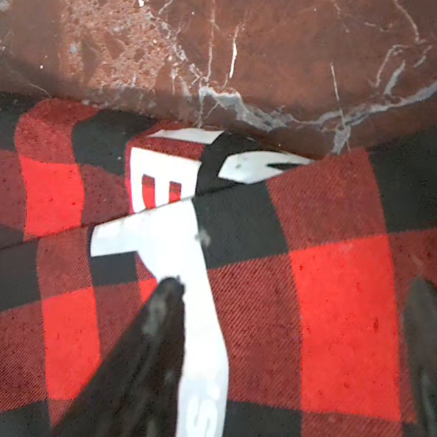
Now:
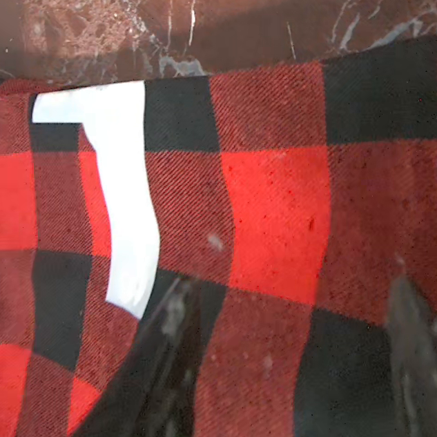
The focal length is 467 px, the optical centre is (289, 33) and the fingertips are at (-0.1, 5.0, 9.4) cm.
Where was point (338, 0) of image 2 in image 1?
[383, 46]
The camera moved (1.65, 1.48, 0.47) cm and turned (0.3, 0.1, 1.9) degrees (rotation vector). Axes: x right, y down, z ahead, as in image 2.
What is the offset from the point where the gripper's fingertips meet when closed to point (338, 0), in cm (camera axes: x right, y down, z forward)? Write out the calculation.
In image 1: (383, 46)
Lens distortion: small
With the camera's turn undone = (383, 46) rotated by (-0.3, -0.1, -1.9) degrees = (383, 45)
Shift in x = 383 − 338 = 45 px
Pixels from centre = 383 − 289 = 94 px
Depth = (focal length × move right − pixels from centre × move ahead) / shift = (467 × 1.65 − 94 × 0.47) / 45 = (770.55 − 44.18) / 45 = 726.37 / 45 = 16.1 cm
Right of the camera = (x − centre x) × depth / focal length = (338 − 289) × 16.1 / 467 = 1.7 cm
Down from the camera = (y − centre y) × depth / focal length = (0 − 33) × 16.1 / 467 = -1.1 cm
Offset = (right, down, depth) − fingertips = (1.7, -1.1, 16.1) − (-0.1, 5.0, 9.4) = (1.8, -6.1, 6.7) cm
Is that point where the fingertips would close? no
